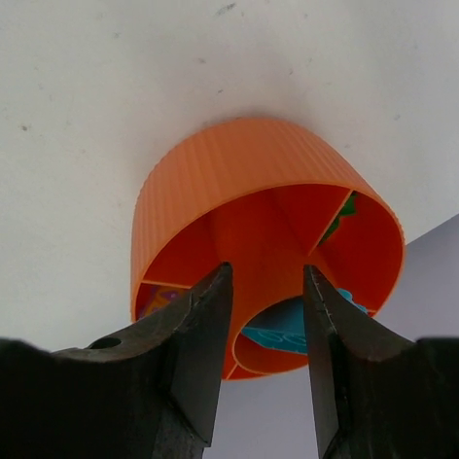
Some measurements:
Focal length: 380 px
**To reach the bowl at (242, 168), which vertical direction in the picture must the teal lego at (287, 331) travel? Answer in JSON.**
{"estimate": "up"}

**Which lateral side of the bowl at (242, 168), as seen in the photo, are the fingertips on? Answer in JSON.**
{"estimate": "right"}

**Does 3 cm of forward motion undershoot the bowl at (242, 168), in terms of where the gripper's fingertips end up? Answer in JSON.**
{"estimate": true}

